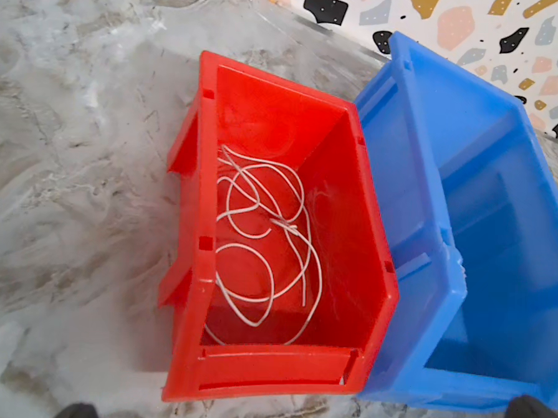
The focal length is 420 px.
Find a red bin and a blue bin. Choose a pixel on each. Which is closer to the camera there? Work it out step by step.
Red bin: at (252, 111), depth ≈ 29.5 cm
Blue bin: at (502, 329), depth ≈ 33.6 cm
Compare the depths: 29.5 < 33.6
Closer: red bin
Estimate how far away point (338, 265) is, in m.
0.28
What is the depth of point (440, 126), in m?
0.39
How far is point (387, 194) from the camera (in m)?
0.28
